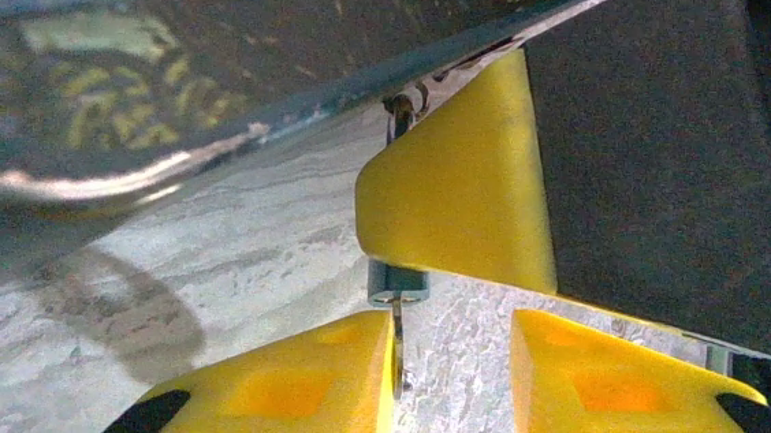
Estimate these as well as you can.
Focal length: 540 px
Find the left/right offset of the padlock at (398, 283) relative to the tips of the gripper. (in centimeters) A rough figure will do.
left: 1 cm

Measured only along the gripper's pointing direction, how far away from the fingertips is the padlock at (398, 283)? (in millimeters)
14 mm

